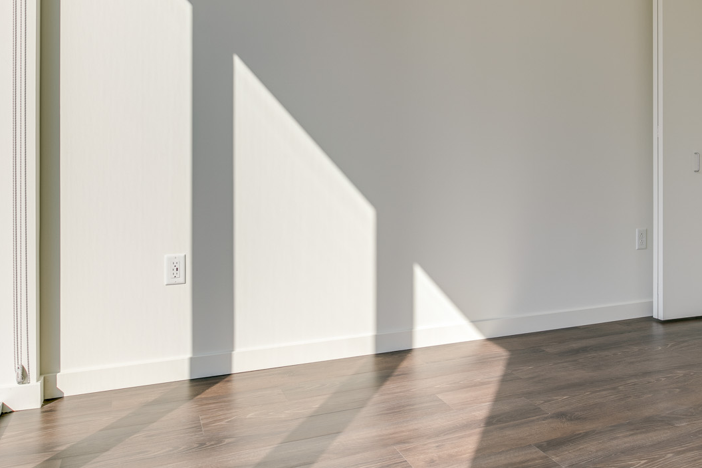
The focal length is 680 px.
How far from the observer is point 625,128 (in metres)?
3.52

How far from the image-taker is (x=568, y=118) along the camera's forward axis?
339 centimetres

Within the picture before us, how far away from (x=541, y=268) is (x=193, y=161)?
5.82 feet

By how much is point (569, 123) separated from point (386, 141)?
1.04m

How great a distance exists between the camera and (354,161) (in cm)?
306

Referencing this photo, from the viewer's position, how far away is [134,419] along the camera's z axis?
8.28 feet

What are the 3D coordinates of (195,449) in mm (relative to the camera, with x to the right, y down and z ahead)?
(-450, 643, 2264)

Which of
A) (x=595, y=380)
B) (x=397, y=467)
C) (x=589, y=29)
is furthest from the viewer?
(x=589, y=29)

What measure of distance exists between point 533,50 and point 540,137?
45 cm

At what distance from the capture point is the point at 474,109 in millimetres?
3222

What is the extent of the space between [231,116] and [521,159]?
4.66 feet

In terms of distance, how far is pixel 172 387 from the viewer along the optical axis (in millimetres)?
2853

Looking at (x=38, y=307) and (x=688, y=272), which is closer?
(x=38, y=307)

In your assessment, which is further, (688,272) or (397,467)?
(688,272)

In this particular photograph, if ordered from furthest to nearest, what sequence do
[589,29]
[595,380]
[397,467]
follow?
[589,29] > [595,380] > [397,467]

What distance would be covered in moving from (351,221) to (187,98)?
0.85 m

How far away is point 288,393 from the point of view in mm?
2706

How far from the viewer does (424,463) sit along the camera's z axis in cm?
205

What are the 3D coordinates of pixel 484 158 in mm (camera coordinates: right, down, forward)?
(663, -372, 3265)

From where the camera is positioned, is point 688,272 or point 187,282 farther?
point 688,272

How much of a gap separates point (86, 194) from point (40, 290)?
0.38 m

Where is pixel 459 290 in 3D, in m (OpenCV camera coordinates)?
(0.54, 0.27, 3.29)

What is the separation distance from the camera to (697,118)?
11.4 feet
